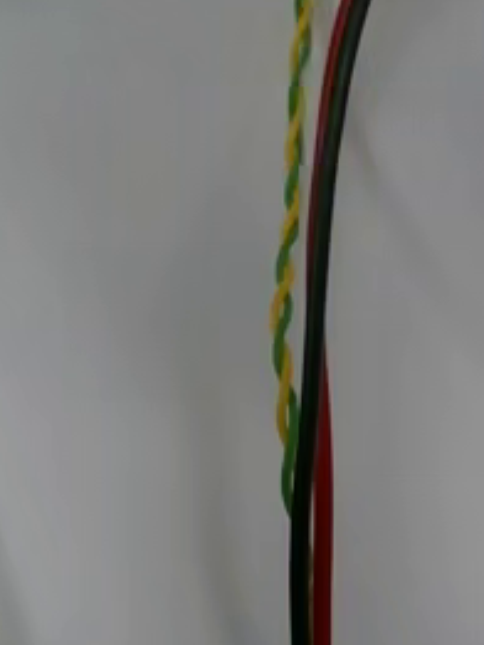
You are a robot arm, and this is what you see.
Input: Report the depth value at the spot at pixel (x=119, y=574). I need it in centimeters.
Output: I'd say 15.3 cm.
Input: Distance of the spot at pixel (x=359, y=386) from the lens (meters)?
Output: I'd say 0.137 m.
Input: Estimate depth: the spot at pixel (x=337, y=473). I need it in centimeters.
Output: I'd estimate 14.2 cm.
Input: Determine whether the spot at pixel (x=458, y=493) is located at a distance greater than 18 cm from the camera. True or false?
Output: False.
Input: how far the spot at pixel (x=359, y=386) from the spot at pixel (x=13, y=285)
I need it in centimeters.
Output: ~5.1 cm
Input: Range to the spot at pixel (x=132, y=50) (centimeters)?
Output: Roughly 12.6 cm from the viewpoint.
